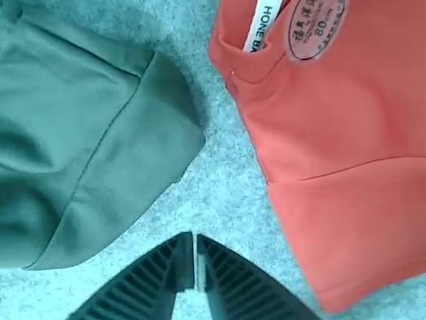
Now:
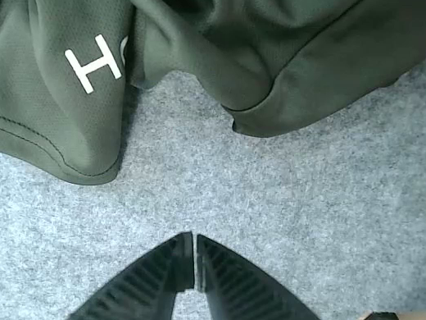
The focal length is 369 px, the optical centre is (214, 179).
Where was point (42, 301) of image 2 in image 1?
out of view
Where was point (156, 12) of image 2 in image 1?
out of view
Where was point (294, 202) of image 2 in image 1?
hidden
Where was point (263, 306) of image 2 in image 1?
on the gripper
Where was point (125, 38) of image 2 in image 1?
out of view
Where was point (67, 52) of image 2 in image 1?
out of view
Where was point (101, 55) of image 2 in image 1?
out of view
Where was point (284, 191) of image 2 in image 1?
hidden
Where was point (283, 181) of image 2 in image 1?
hidden
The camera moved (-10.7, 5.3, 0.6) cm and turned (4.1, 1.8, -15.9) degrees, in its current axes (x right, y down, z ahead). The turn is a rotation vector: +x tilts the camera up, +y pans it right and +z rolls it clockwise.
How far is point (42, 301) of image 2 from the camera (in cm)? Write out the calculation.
Same point in image 1: out of view, so can't triangulate
Depth by eye ≈ 25.0 cm
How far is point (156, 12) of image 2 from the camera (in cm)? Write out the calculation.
Same point in image 1: out of view, so can't triangulate
Depth by eye ≈ 13.1 cm
